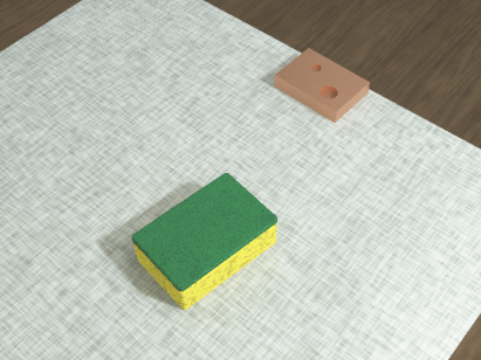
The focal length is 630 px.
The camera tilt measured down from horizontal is 51°.
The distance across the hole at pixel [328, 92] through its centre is 19 mm.
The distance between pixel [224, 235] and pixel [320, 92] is 217 mm.
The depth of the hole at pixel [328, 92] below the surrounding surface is 6 mm.
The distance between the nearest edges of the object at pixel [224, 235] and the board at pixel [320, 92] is 141 mm.
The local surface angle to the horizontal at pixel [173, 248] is 0°.
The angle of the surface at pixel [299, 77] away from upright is 90°.
